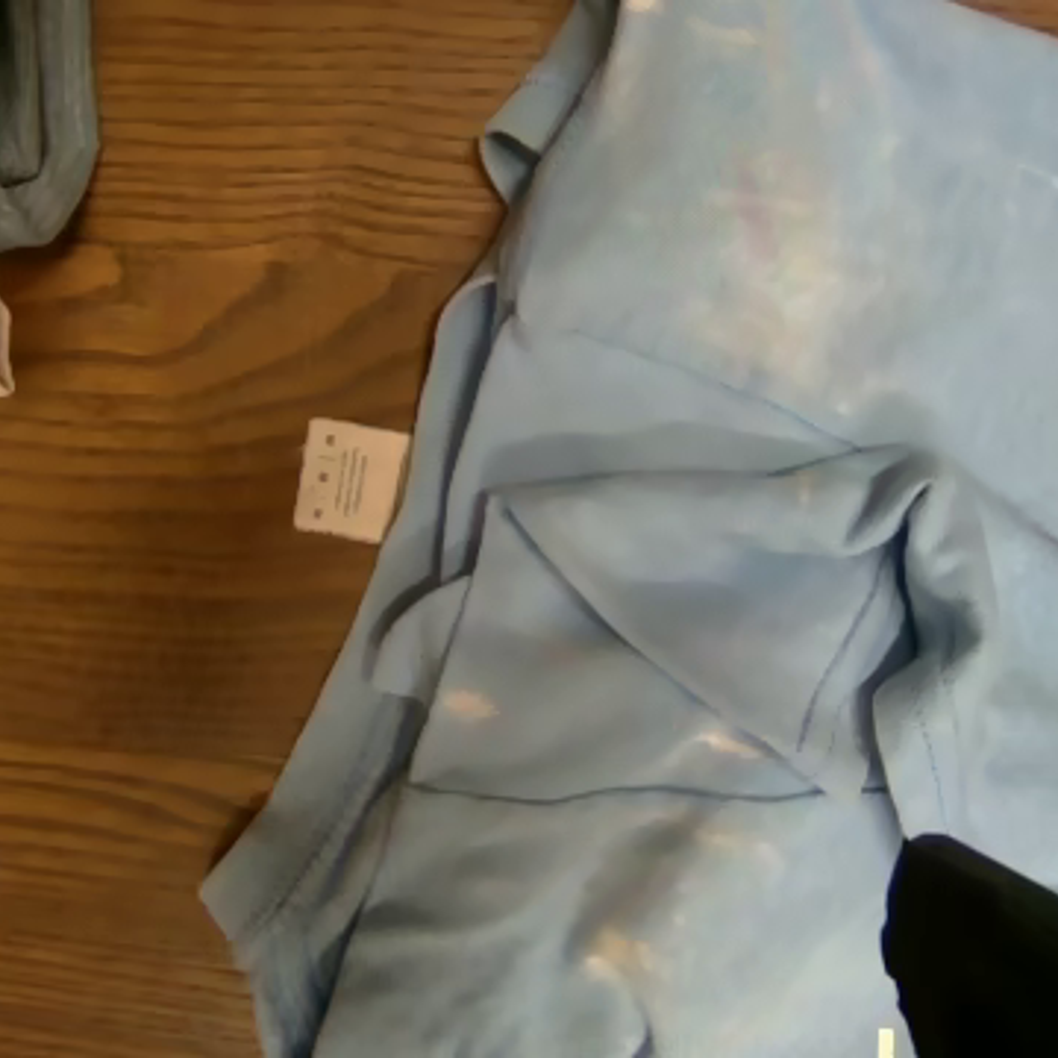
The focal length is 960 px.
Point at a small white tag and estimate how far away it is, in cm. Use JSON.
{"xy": [354, 480], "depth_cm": 22.6}
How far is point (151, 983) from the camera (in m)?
0.244
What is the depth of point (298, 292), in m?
0.222
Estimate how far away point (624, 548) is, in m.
0.202
